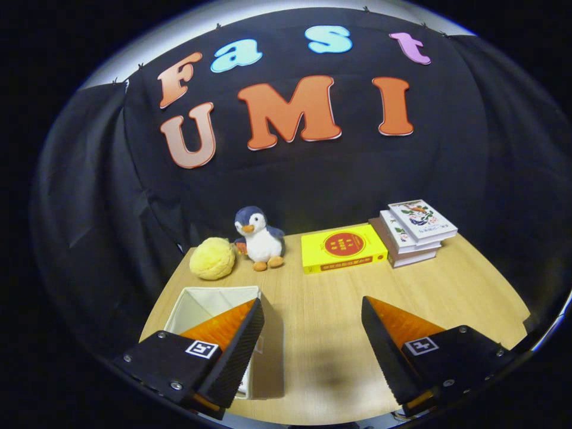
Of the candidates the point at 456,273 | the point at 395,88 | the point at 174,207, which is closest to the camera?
the point at 456,273

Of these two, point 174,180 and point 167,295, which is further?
point 174,180

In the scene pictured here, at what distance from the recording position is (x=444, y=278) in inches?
14.83

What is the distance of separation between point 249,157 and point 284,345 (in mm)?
744

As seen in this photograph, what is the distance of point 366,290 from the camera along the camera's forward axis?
1.435ft

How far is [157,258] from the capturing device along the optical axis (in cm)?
94.6

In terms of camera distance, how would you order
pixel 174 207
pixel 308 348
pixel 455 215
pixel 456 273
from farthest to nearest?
pixel 174 207, pixel 455 215, pixel 456 273, pixel 308 348

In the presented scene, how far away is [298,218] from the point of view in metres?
0.868

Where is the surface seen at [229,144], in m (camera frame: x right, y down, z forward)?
(-0.242, -0.330, 0.740)

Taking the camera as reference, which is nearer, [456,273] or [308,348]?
[308,348]

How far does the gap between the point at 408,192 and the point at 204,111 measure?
38.38 inches

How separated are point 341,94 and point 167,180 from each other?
914 millimetres

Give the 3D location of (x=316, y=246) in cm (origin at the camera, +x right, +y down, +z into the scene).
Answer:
(9.5, 11.8, 61.5)

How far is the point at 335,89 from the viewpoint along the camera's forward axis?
571mm

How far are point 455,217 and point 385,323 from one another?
3.384ft

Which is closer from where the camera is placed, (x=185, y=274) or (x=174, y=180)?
(x=185, y=274)

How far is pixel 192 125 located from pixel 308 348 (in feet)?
3.223

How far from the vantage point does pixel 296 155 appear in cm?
73.3

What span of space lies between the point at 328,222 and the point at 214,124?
703mm

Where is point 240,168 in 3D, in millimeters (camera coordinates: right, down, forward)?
(-196, -220, 792)

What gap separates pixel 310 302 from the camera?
0.446 meters

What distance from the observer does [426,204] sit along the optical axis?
23.74 inches

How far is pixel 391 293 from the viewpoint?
402 mm
